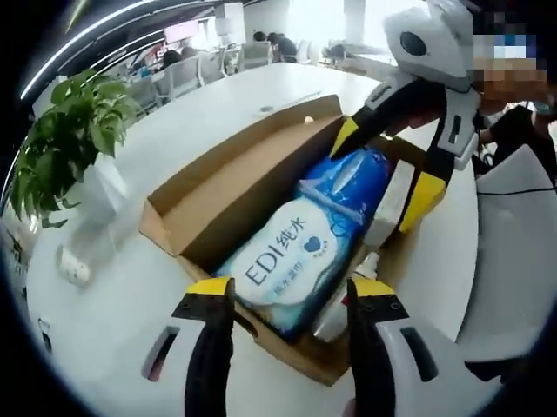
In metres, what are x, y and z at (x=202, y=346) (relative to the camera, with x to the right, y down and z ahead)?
(-0.032, 0.054, 0.048)

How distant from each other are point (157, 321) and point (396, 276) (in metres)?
0.321

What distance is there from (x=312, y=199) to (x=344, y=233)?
0.056 metres

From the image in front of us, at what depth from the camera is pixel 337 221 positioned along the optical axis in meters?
0.185

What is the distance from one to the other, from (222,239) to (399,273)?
216 millimetres

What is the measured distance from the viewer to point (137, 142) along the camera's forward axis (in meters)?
0.455

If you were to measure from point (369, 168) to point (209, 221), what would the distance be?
0.200m

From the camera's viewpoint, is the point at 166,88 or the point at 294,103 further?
the point at 166,88

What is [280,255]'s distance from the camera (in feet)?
0.516

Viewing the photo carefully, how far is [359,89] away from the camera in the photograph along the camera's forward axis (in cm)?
59.3

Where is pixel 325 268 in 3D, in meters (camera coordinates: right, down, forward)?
(0.034, 0.057, 0.149)

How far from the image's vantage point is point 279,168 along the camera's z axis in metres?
0.197

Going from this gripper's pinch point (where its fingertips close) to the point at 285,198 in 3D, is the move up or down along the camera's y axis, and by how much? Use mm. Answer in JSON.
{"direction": "up", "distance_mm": 55}

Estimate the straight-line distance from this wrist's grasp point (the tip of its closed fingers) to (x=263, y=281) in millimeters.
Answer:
32

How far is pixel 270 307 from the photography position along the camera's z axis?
136 mm

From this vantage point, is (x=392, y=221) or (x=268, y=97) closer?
(x=392, y=221)

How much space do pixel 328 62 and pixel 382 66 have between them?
254.7cm

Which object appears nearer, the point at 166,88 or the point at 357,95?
the point at 357,95

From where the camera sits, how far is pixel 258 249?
163 millimetres

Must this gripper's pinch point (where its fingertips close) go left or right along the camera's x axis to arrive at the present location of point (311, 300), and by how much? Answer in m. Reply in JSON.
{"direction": "right", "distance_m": 0.024}

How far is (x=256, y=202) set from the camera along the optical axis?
0.613 feet

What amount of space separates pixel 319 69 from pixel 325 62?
3808 millimetres

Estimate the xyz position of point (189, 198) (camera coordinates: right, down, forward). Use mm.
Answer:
(-145, -6, 250)

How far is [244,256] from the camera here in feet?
0.531

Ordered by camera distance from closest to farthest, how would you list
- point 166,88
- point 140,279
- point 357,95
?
point 140,279 < point 357,95 < point 166,88

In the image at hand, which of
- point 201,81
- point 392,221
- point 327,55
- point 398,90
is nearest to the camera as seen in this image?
point 398,90

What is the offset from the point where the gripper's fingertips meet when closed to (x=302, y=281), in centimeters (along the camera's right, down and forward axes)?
(1.6, 1.5, 1.9)
